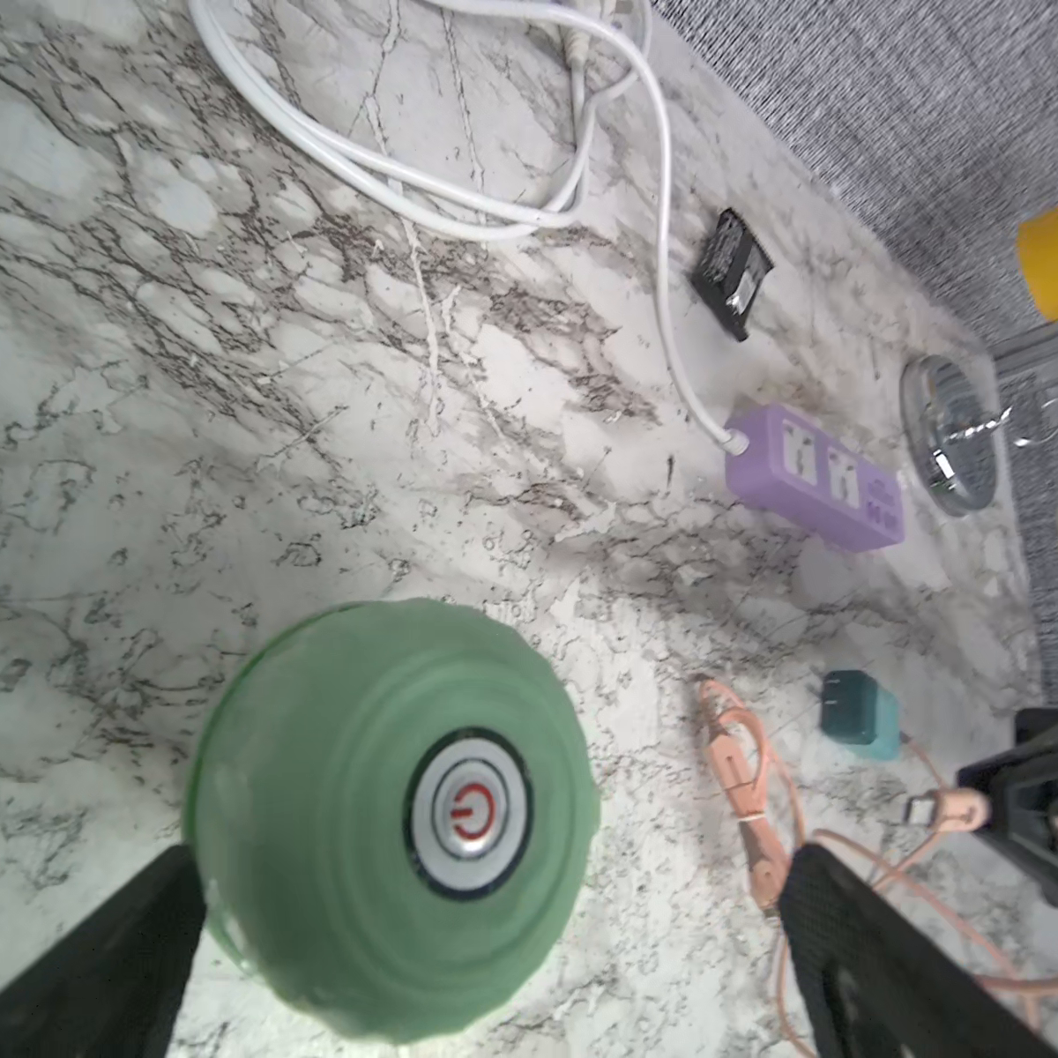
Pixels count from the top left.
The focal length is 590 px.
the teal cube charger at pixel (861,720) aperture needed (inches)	2
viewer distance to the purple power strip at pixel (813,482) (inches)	14
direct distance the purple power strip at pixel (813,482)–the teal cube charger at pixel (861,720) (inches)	5
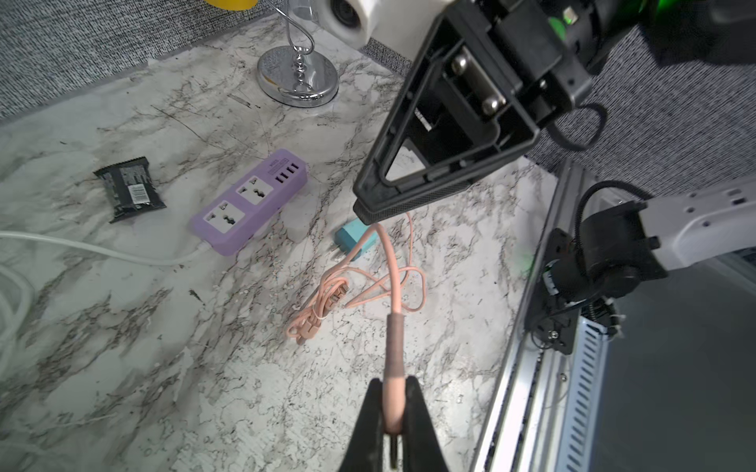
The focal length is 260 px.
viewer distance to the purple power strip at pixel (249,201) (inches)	13
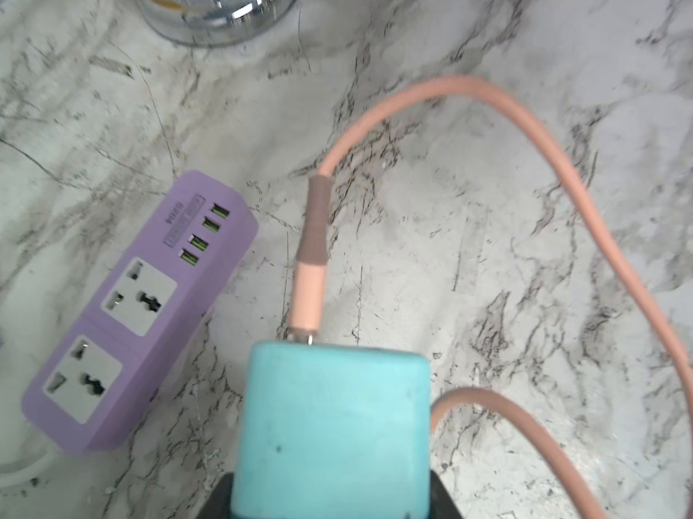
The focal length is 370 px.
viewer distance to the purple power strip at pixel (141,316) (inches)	8
